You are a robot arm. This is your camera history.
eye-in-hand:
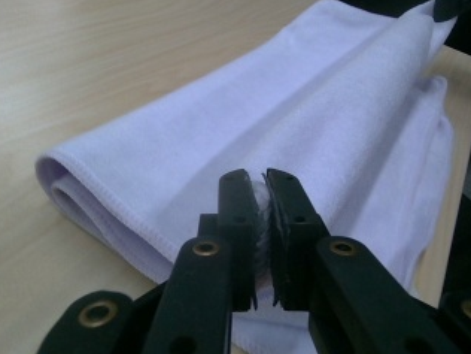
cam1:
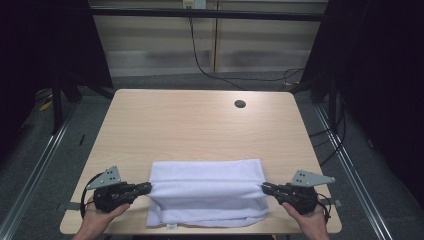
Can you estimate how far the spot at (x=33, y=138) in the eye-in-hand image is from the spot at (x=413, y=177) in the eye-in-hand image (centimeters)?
27.8 cm.
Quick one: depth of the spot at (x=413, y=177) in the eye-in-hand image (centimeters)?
25.3 cm.
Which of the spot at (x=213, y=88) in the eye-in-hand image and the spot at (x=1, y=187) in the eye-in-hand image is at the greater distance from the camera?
The spot at (x=213, y=88) in the eye-in-hand image.
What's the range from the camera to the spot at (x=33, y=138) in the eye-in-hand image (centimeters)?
21.4 cm.
